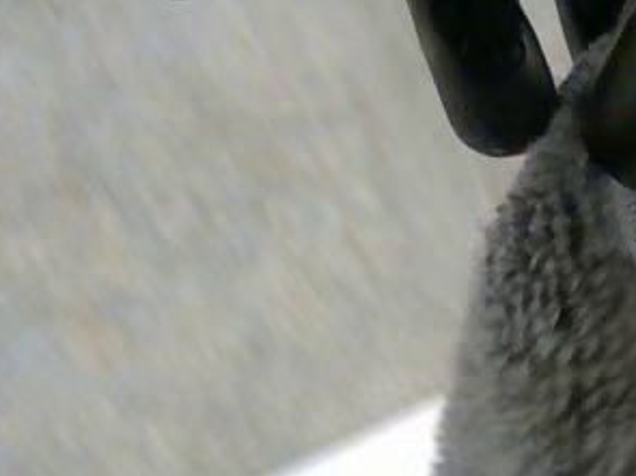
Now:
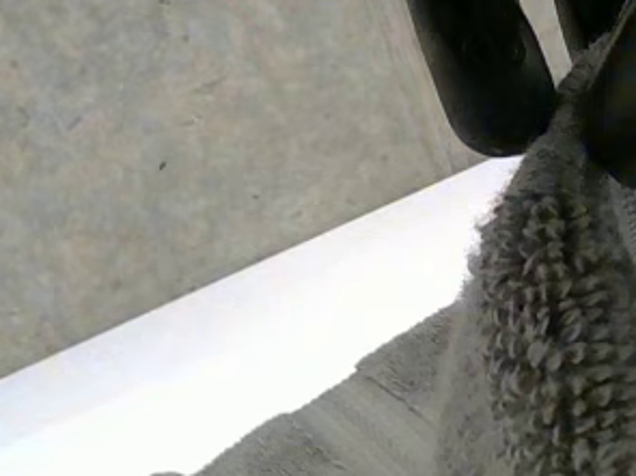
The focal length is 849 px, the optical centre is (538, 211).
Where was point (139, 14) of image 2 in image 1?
[239, 199]
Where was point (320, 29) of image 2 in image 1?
[411, 208]
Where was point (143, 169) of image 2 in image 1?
[235, 351]
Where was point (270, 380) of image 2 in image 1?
out of view
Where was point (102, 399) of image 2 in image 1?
out of view
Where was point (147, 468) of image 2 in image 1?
out of view
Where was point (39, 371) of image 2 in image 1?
out of view
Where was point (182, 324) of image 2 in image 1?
out of view
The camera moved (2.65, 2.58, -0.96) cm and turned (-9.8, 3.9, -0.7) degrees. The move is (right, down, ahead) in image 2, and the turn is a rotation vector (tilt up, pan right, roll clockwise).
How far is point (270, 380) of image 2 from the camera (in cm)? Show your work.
Same point in image 1: out of view, so can't triangulate
Depth ≈ 46.1 cm
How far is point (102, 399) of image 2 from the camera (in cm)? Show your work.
Same point in image 1: out of view, so can't triangulate
Depth ≈ 50.9 cm
